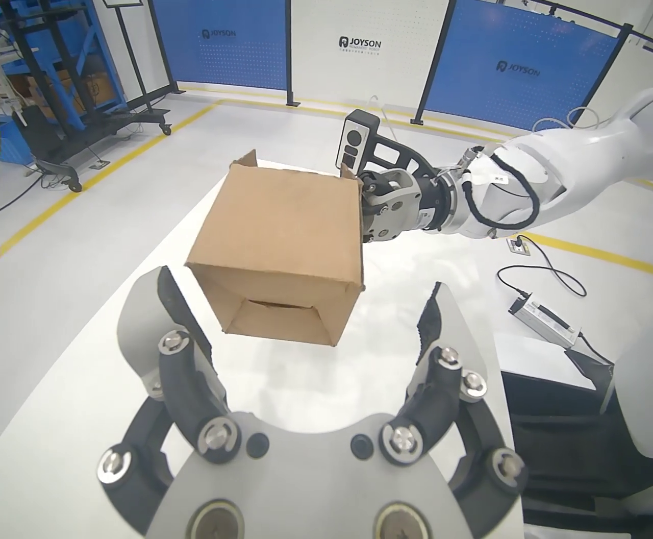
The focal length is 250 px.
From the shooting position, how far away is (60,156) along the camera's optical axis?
1.572 m

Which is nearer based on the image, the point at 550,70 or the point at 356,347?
the point at 356,347

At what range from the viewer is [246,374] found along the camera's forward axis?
1.013 ft

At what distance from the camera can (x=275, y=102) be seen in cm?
280.9

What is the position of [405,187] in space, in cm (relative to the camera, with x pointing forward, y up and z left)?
(22.4, 8.0, -8.6)

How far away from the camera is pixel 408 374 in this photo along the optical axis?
0.326m

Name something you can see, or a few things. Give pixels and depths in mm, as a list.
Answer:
- carton [281, 240]: 116 mm
- black wheeled rack [75, 77]: 1679 mm

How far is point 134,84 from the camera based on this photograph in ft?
7.941

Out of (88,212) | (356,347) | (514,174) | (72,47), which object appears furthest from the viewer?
(72,47)

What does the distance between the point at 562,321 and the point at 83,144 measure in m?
3.180

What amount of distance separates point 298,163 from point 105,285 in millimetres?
1510

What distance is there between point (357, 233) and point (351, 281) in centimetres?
2.8

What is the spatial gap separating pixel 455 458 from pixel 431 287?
255mm

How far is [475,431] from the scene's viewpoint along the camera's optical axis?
0.237 feet

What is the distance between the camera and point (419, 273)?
0.448 m

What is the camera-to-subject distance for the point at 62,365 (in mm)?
291

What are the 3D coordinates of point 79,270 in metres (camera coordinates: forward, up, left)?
(1.137, 0.018, 1.143)

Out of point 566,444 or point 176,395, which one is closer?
point 176,395
